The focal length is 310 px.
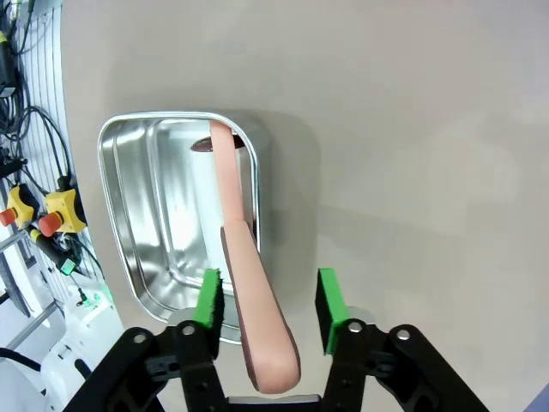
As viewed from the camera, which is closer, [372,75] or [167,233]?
[372,75]

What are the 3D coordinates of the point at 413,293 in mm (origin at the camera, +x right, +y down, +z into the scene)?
(116, 70, 238)

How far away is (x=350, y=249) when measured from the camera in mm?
239

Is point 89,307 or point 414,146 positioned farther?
point 89,307

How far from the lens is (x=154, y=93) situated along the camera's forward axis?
0.764 ft

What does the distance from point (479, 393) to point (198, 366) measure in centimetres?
36.4

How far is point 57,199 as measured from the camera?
478 mm

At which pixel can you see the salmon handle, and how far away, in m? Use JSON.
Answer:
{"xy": [244, 249], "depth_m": 0.156}

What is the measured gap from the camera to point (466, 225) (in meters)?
0.202

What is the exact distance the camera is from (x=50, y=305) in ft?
2.610

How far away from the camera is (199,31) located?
0.201 metres

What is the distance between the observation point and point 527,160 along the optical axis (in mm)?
167

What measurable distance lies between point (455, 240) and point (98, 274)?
2.245 feet

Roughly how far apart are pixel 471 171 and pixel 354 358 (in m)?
0.165

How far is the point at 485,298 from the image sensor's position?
0.720ft

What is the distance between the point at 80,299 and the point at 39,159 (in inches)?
13.66

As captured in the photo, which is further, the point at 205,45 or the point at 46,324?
the point at 46,324

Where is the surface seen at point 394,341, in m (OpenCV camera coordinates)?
(0.041, 0.045, 0.096)
